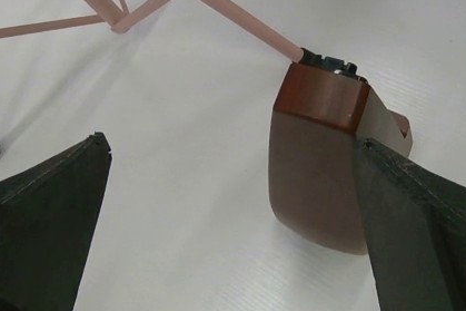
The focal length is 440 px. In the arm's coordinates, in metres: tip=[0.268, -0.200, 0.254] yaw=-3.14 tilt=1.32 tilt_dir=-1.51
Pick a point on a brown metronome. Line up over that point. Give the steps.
Brown metronome: pixel (327, 107)
Where the gripper would land: (299, 221)
Offset right in the image ≈ 0.032 m
Offset up in the image ≈ 0.029 m
Image right, in the arm's axes = (cos(yaw), sin(yaw)) = (cos(-3.14), sin(-3.14)) = (-1.000, -0.002)
Image up, in the arm's axes = (-sin(yaw), cos(yaw)) = (0.002, -1.000)
Move = offset right × image right + offset up × image up = 0.032 × (-1.000, -0.002) + 0.029 × (0.002, -1.000) = (-0.032, -0.029) m
New position = tip + move = (0.268, -0.200) + (-0.032, -0.029) = (0.236, -0.229) m
Distance to move = √((-0.032)² + (-0.029)²) = 0.043 m
Lined up to begin with (within 0.02 m)? 0.043 ≥ 0.02, so no
